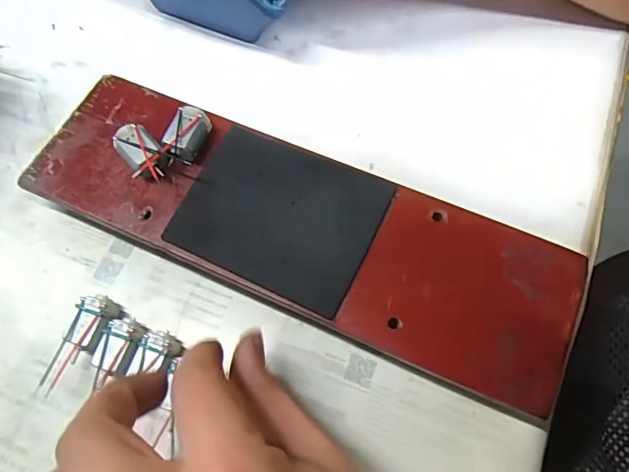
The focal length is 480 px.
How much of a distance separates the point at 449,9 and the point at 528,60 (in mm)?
64

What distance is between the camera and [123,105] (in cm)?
28.2

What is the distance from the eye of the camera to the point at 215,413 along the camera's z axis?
0.151 meters

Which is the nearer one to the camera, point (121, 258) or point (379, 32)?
point (121, 258)

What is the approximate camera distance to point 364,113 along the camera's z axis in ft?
1.156

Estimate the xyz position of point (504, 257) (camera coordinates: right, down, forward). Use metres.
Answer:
(0.093, 0.011, 0.236)

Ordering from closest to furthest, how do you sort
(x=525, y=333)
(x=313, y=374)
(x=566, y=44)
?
(x=525, y=333), (x=313, y=374), (x=566, y=44)

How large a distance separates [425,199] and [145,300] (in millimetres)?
160

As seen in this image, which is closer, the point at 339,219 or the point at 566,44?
the point at 339,219

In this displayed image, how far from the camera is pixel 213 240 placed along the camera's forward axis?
0.249m

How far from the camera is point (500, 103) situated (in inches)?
13.58

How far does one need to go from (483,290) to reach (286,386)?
10.9 centimetres

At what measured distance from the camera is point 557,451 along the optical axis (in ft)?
0.973

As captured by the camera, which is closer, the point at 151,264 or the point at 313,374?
the point at 313,374

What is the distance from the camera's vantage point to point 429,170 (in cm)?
37.1

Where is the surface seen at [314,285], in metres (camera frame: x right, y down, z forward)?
(0.000, 0.024, 0.235)

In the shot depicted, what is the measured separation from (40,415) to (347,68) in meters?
0.278

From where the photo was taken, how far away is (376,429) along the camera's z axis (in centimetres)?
23.3

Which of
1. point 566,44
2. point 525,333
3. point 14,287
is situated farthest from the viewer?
point 566,44

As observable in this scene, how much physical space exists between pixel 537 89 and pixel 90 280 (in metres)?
0.317

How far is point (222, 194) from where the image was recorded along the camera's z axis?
25.7 cm

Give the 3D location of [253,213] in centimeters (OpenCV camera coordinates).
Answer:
(-3.2, -1.2, 25.3)

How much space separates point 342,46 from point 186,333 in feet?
0.699
